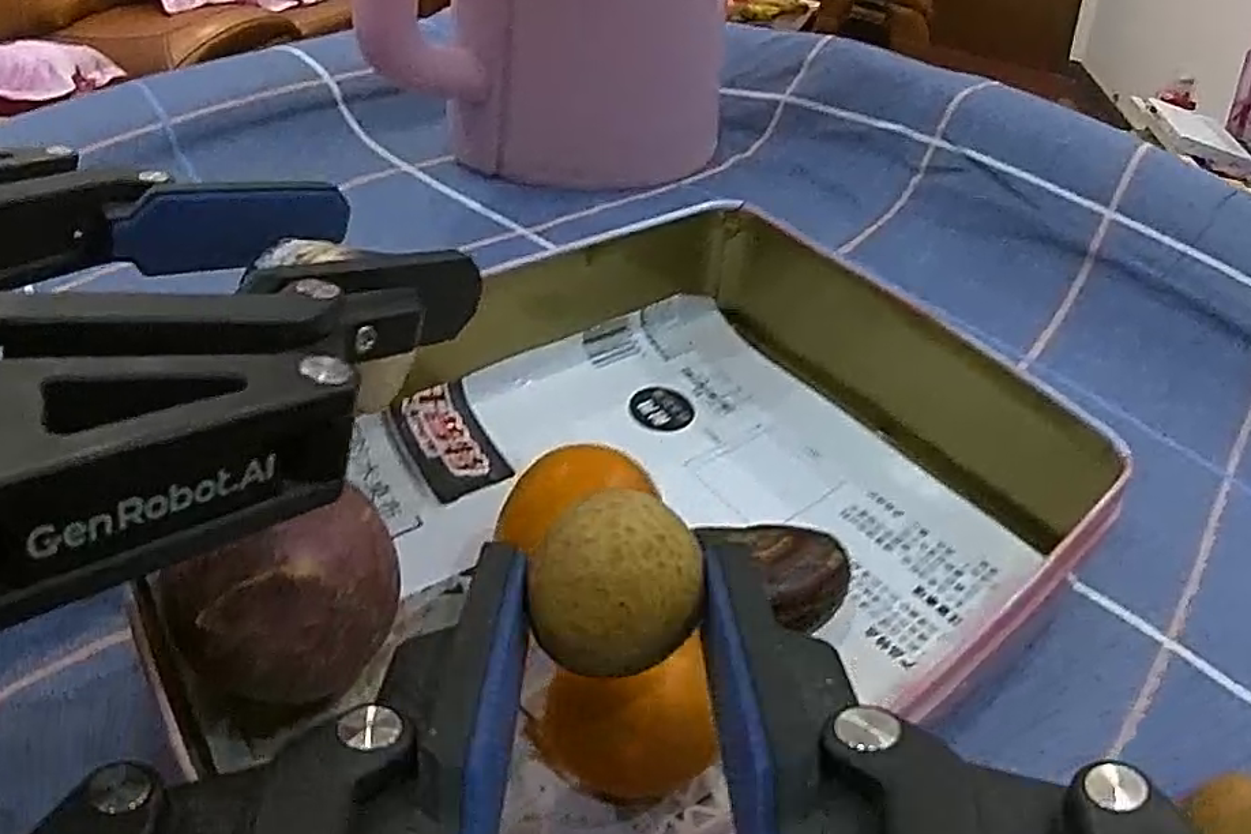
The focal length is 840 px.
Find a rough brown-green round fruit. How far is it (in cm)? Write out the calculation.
Location: (615, 573)
Opposite edges: (615, 489), (615, 676)
Apparent size = 676 - 489 = 187 px
True size ≈ 2.6 cm
Depth = focal length * true size / apparent size = 840 * 2.6 / 187 = 11.7 cm
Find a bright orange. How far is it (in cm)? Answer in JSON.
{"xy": [631, 739], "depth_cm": 13.8}
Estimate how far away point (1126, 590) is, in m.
0.19
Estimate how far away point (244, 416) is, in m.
0.09
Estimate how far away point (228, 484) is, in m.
0.09
